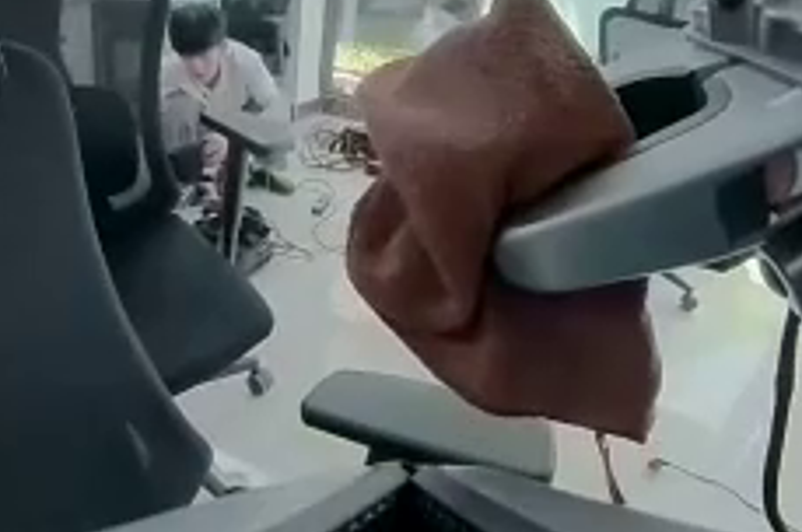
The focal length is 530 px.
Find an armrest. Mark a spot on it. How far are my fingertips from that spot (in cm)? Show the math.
Where the fingertips would meet: at (447, 457), depth: about 11.0 cm
Armrest: at (429, 425), depth: about 46.8 cm
Ahead = object depth - fingertip depth = 46.8 - 11.0 = 35.8 cm
Right of the fingertips: about 0.9 cm
Down from the fingertips: about 14.2 cm
Distance = sqrt(ahead^2 + right^2 + down^2) = sqrt(35.8^2 + 0.9^2 + 14.2^2) = 38.5 cm
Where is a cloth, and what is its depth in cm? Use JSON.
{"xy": [481, 222], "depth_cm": 13.8}
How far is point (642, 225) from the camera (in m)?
0.131
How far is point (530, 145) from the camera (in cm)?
13.7
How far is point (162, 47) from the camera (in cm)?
107.0
